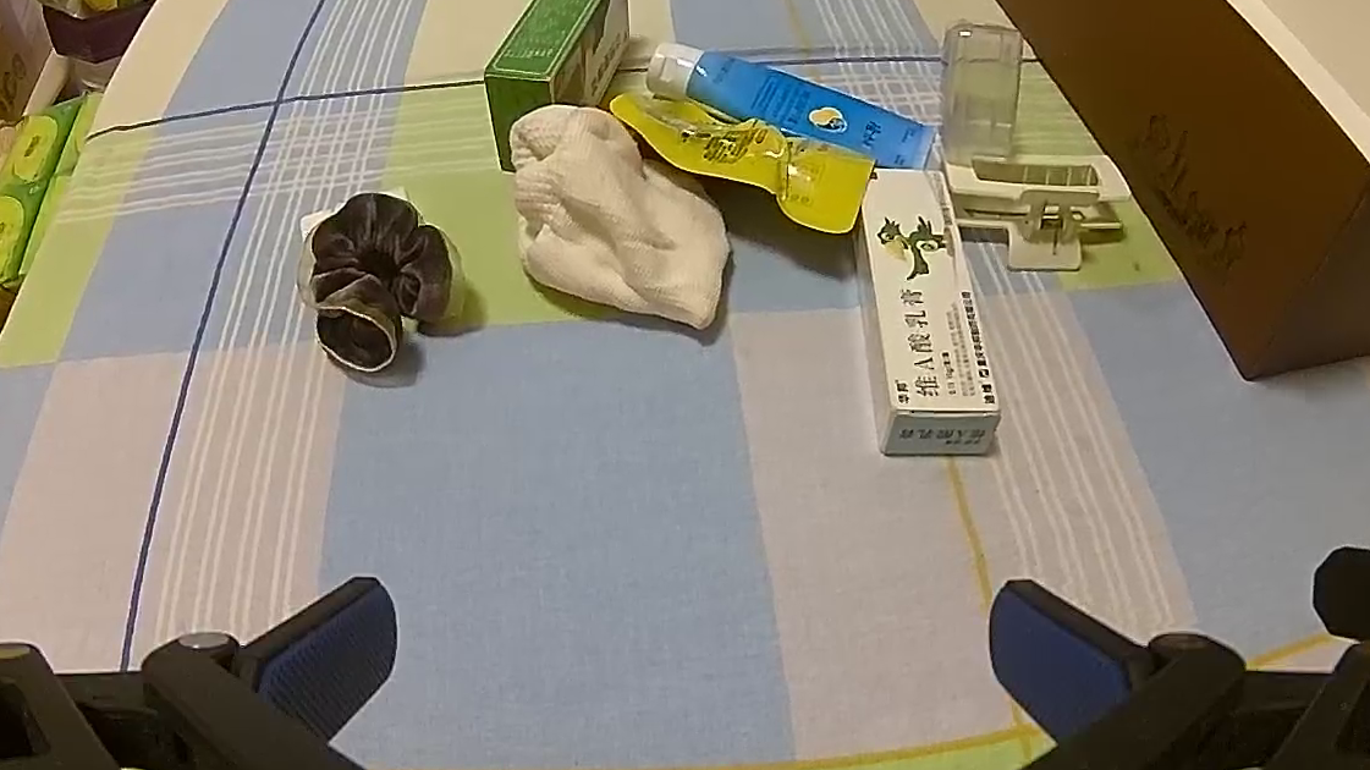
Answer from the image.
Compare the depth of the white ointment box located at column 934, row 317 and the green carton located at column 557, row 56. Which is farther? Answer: green carton
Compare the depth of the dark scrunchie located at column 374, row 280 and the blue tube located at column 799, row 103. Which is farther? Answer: blue tube
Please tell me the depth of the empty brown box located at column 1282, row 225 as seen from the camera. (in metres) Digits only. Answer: 0.290
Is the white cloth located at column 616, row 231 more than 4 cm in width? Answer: yes
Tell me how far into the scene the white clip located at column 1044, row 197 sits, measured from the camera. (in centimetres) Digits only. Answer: 34.9
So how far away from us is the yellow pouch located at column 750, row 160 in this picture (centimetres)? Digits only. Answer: 35.5
